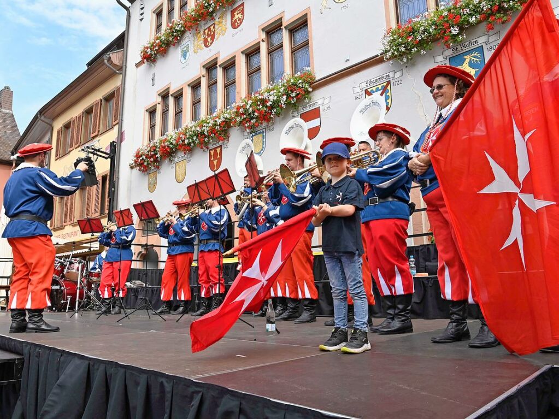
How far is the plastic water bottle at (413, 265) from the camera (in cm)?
722.7
